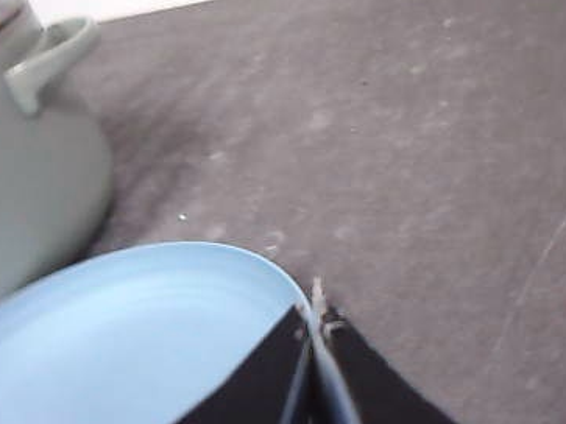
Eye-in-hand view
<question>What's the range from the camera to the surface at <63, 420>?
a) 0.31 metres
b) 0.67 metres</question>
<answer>a)</answer>
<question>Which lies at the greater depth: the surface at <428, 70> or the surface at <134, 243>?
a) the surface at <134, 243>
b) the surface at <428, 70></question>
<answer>b)</answer>
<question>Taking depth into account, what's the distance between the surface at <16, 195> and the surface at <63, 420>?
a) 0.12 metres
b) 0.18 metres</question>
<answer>a)</answer>
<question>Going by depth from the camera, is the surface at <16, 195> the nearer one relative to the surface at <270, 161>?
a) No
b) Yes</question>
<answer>b)</answer>
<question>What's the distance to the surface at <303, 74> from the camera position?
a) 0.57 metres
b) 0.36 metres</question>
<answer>a)</answer>
